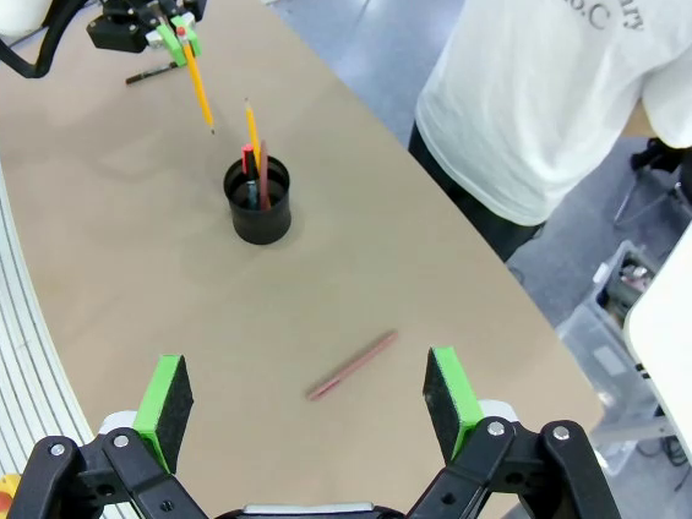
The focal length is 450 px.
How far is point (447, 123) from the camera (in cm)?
74.5
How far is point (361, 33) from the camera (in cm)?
214.3
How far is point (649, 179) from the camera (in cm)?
177.1
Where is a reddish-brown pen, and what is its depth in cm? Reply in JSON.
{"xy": [352, 364], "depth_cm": 53.4}
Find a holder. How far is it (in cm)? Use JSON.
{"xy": [260, 206], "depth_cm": 58.7}
